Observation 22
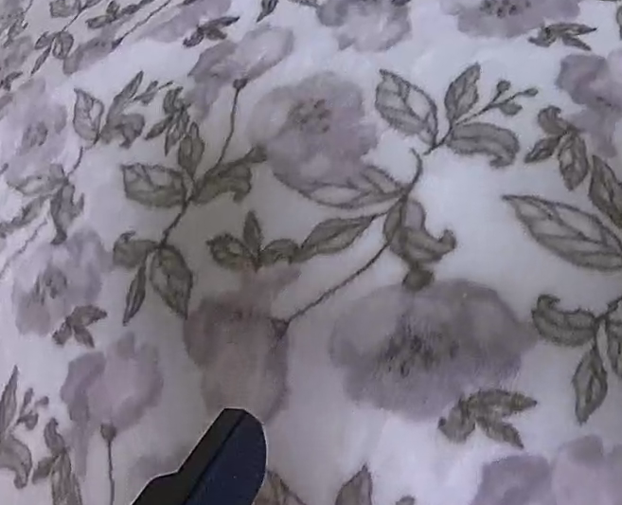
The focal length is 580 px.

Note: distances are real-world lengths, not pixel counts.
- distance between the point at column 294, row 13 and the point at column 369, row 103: 0.097 meters
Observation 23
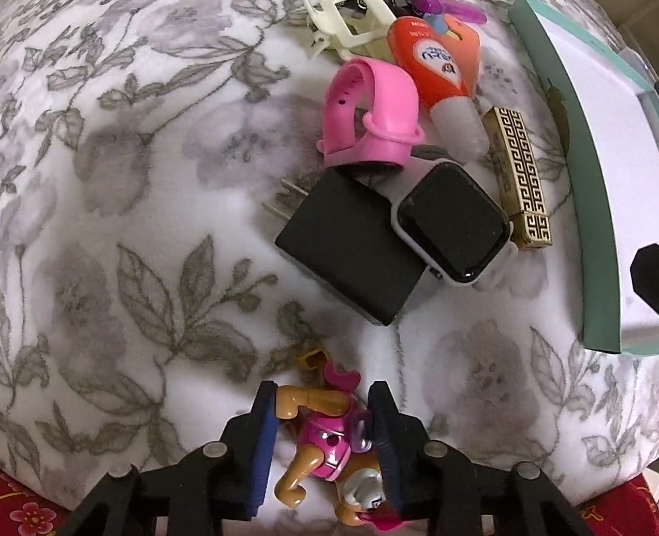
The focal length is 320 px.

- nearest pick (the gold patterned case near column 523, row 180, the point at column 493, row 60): the gold patterned case near column 523, row 180
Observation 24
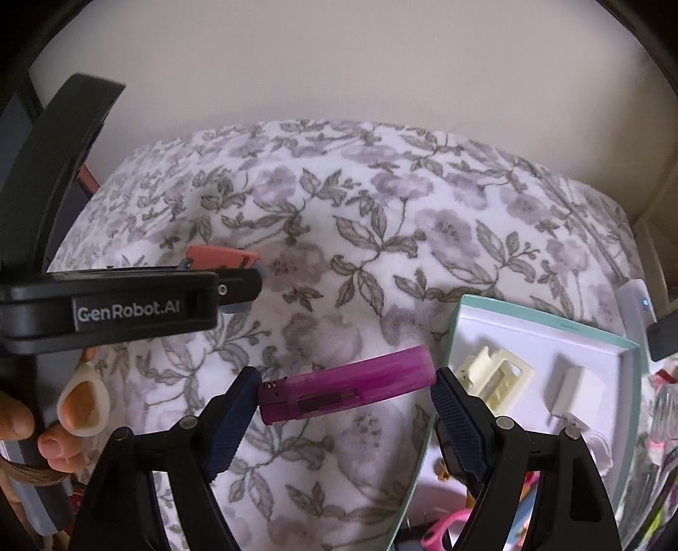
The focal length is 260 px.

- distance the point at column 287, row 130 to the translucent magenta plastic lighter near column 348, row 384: 0.429 meters
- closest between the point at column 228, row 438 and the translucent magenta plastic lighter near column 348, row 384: the point at column 228, row 438
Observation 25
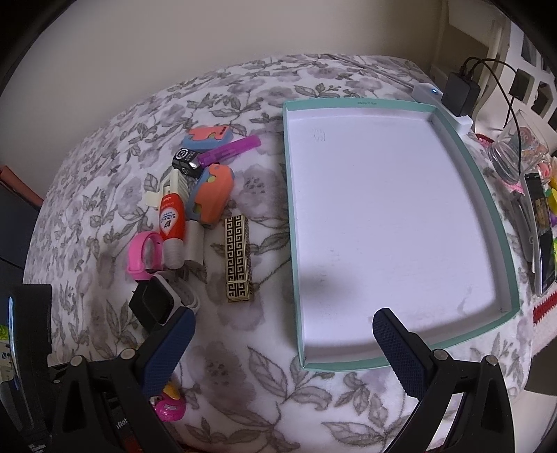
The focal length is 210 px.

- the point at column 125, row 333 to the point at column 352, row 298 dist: 0.258 meters
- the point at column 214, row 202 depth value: 0.208 meters
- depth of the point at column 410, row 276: 0.168 meters
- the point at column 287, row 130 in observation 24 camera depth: 0.372 meters
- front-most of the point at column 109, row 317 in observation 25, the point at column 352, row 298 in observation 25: the point at column 352, row 298 in observation 25
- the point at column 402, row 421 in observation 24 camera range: 0.176 meters
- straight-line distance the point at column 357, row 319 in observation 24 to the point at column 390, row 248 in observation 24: 0.077 meters
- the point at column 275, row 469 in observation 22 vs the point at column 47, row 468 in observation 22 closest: the point at column 275, row 469 in observation 22
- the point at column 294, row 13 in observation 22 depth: 0.341 meters
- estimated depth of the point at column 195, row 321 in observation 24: 0.081 meters
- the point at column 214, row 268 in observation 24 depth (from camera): 0.152 meters
